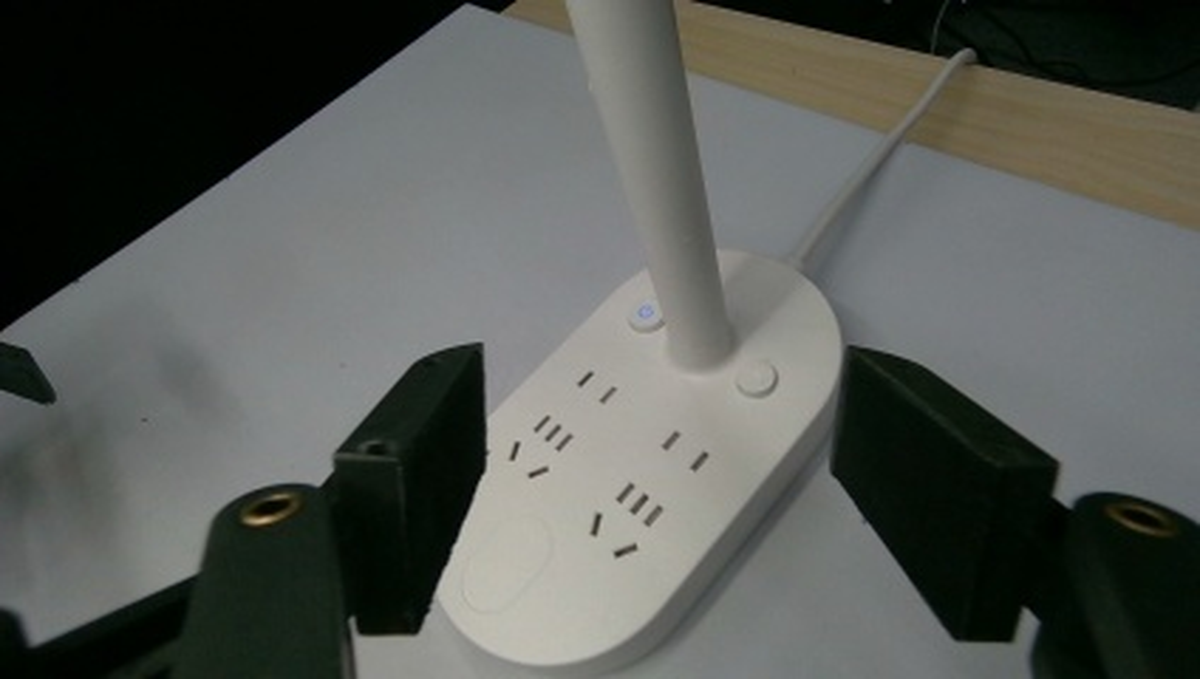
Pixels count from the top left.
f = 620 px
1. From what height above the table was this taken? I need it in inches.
8.9
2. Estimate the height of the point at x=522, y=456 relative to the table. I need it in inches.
1.2
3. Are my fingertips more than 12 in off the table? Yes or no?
No.
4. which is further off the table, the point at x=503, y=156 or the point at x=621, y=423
point at x=621, y=423
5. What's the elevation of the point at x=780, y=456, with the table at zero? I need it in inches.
1.2
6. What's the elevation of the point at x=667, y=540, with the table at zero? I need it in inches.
1.2
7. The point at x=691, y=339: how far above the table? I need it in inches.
2.0
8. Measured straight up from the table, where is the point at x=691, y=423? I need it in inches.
1.2
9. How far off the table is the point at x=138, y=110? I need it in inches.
1.5
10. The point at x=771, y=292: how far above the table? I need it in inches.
1.2
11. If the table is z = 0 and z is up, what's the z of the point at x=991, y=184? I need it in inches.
0.0
